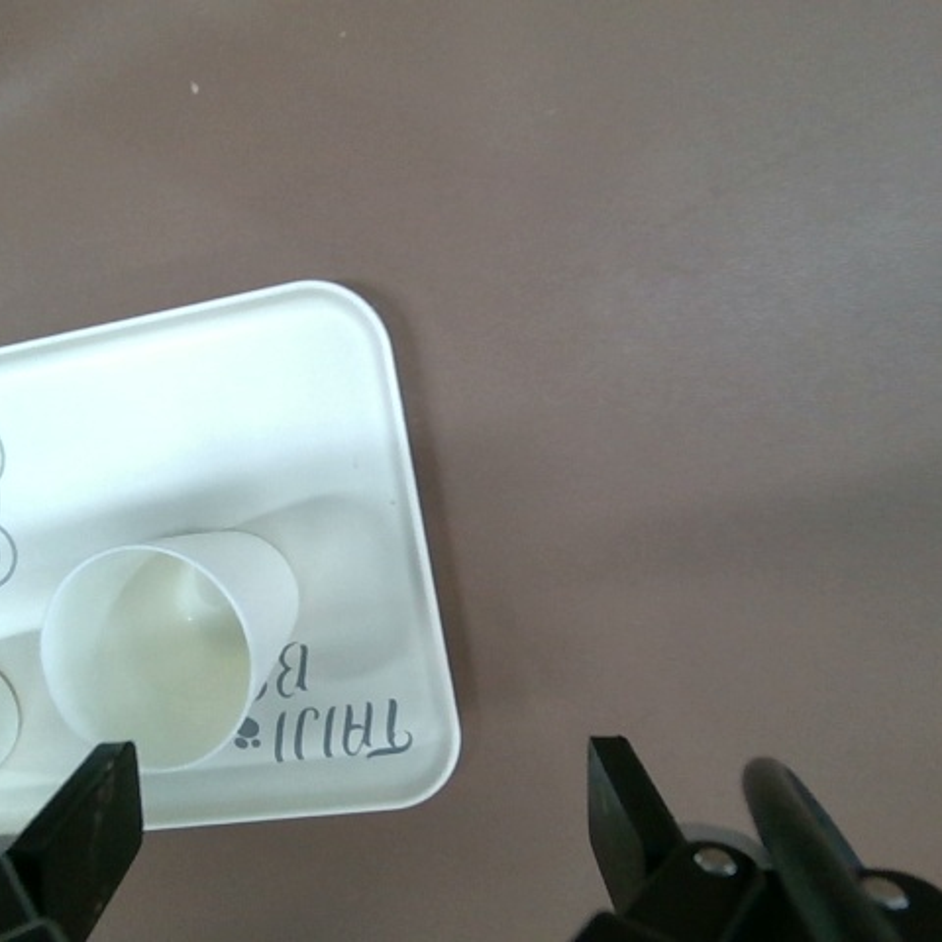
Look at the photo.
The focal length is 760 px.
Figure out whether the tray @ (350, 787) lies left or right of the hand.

Left

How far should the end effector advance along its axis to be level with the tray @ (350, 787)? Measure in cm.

15.5 cm

